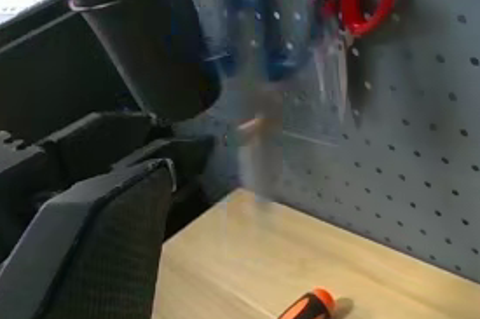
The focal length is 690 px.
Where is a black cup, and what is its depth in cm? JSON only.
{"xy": [142, 18], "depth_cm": 43.4}
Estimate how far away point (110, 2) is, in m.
0.421
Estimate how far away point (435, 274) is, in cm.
49.3
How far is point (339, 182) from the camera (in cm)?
54.3
